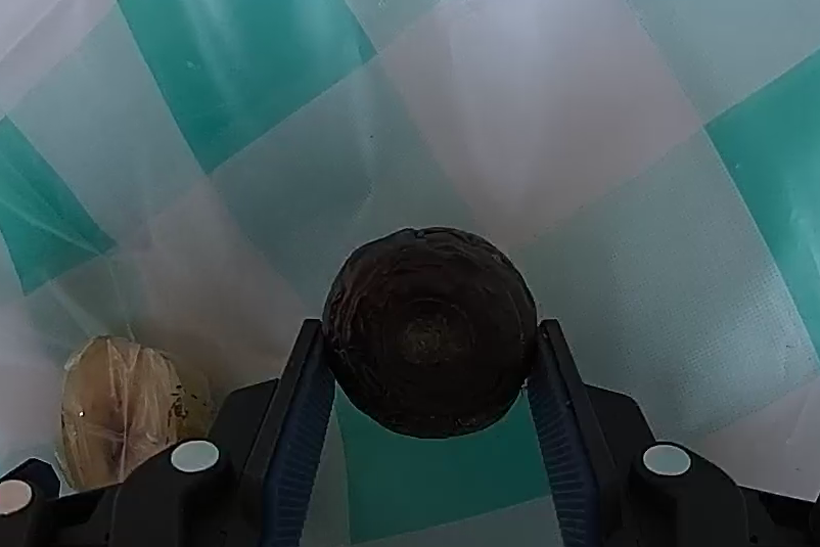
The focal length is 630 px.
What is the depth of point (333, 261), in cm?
16.4
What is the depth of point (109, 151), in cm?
17.0
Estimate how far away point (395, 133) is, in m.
0.154
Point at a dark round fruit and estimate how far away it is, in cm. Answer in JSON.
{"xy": [428, 316], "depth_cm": 10.8}
